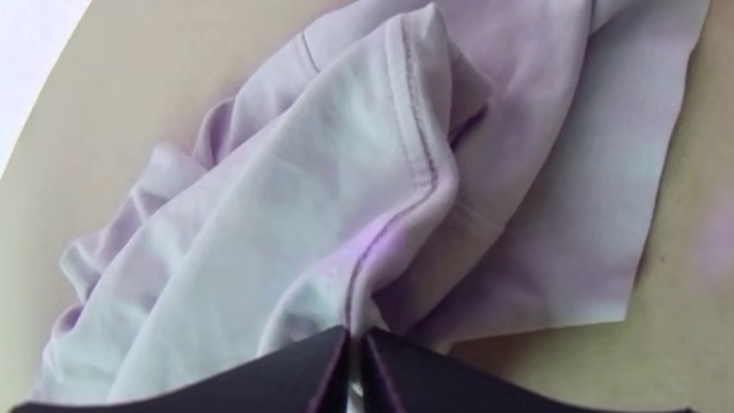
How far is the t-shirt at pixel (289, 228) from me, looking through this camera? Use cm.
About 14 centimetres
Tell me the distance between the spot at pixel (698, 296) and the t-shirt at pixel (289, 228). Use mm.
About 126 millimetres
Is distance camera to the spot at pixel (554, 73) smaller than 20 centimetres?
Yes
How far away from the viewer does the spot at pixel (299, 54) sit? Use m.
About 0.18 metres
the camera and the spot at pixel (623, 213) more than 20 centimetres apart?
No
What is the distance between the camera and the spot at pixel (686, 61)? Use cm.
About 13 centimetres
